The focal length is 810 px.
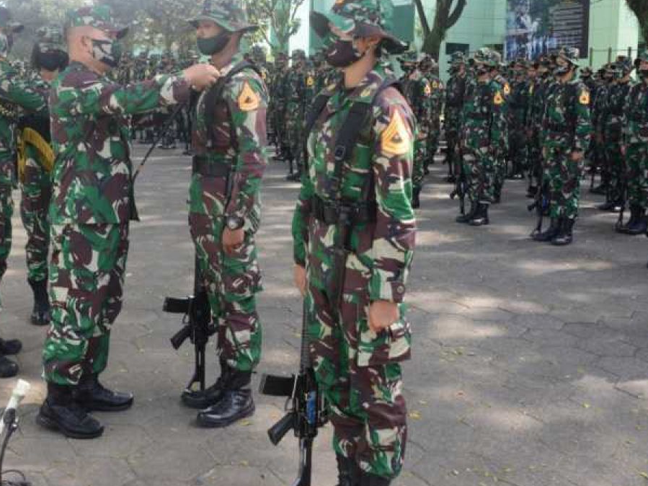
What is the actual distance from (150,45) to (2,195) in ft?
126

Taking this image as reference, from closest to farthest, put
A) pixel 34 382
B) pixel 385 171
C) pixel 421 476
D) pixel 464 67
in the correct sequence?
pixel 385 171 → pixel 421 476 → pixel 34 382 → pixel 464 67

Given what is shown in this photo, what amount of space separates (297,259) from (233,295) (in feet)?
2.60

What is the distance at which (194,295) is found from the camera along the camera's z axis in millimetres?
4397

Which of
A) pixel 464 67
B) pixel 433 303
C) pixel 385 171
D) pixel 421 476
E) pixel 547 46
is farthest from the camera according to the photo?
pixel 547 46

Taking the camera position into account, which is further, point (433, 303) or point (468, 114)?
point (468, 114)

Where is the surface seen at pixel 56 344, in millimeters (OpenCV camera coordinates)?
(-1293, 490, 3982)

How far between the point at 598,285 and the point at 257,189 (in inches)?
159

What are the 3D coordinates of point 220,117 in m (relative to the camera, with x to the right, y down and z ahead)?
(-0.50, -0.60, 3.92)

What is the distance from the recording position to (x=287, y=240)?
8.53 m

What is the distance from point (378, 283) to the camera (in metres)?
2.88

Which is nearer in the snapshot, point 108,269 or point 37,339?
point 108,269

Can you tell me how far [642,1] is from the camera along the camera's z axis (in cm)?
1501

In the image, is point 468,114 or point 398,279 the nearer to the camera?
point 398,279

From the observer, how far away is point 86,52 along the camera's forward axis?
13.1 ft

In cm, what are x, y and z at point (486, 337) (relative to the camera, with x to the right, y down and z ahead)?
(112, 64, 553)

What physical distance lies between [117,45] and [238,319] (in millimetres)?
1498

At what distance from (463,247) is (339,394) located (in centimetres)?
536

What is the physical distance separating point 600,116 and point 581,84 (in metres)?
2.93

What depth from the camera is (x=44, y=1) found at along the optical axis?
138ft

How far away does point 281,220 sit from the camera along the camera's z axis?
9626mm

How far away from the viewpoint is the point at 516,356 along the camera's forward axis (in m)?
5.16

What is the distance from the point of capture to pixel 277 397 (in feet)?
14.7
